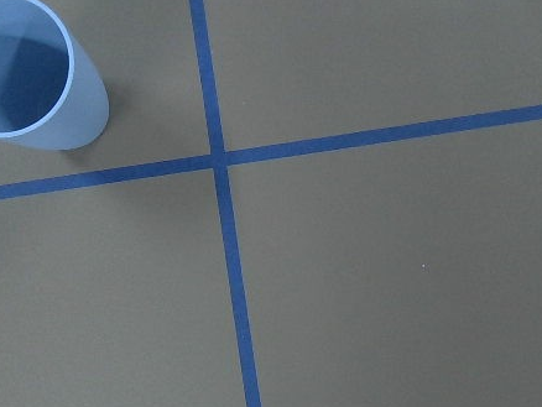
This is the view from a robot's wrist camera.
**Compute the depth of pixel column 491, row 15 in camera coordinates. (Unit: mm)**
about 412 mm

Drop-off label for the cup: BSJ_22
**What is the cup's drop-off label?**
BSJ_22

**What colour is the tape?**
Dark blue

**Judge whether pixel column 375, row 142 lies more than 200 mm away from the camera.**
yes

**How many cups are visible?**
One

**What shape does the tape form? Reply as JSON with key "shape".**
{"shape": "cross"}

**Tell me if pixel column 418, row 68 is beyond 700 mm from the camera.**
no

